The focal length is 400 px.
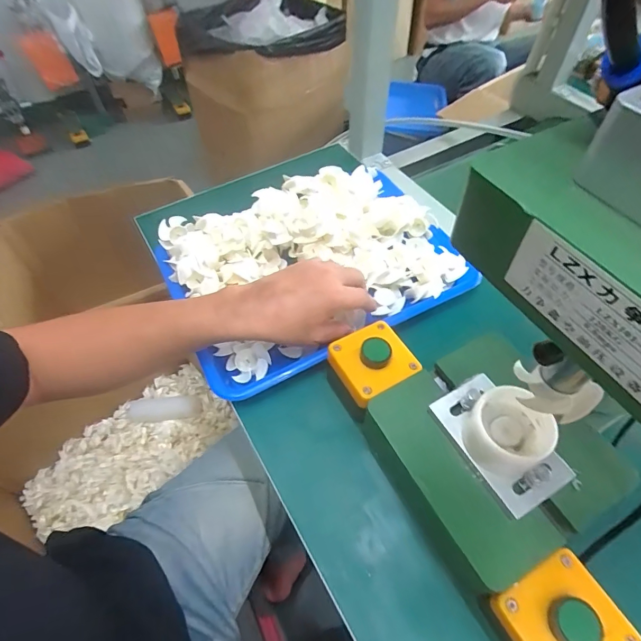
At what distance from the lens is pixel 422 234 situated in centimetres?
51.6

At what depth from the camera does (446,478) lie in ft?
1.02

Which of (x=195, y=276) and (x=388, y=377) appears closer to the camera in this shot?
(x=388, y=377)

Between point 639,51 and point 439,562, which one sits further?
point 439,562

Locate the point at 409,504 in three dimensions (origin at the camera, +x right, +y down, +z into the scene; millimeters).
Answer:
(77, 161, 351)

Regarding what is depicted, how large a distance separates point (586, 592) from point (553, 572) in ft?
0.07

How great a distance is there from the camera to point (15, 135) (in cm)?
195.8

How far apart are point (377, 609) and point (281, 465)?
0.14m

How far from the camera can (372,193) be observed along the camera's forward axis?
1.783 feet

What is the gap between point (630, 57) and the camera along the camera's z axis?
0.13 meters

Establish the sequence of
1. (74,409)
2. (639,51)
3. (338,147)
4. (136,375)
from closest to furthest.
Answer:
(639,51), (136,375), (338,147), (74,409)

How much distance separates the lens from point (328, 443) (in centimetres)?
39.6

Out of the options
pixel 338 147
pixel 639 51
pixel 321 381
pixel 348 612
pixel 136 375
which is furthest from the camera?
pixel 338 147

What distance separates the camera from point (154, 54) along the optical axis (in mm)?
2008

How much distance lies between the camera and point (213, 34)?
1426 mm

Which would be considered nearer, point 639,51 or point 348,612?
point 639,51

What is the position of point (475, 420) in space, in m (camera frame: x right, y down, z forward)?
(0.115, 0.074, 0.298)

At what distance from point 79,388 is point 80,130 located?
7.481 feet

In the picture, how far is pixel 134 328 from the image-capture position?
0.36m

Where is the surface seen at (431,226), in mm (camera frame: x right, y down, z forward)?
(141, -119, 509)

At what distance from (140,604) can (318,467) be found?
0.22 metres

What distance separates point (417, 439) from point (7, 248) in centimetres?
125.6

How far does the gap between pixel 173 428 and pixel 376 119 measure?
2.614ft
